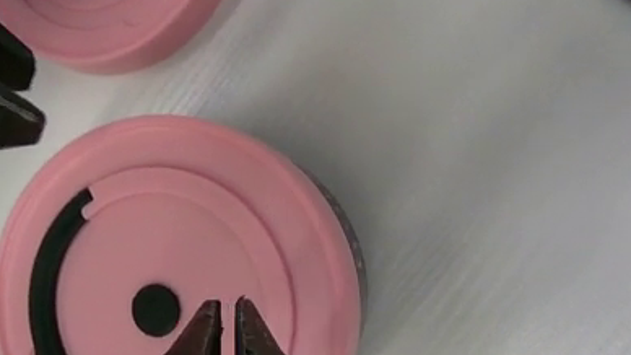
Depth estimate for the pink lid at pixel (160, 215), please. (in cm) Round it.
Answer:
20
You're trying to reach the pink lid at pixel (160, 215). Move left or right?
Answer:
left
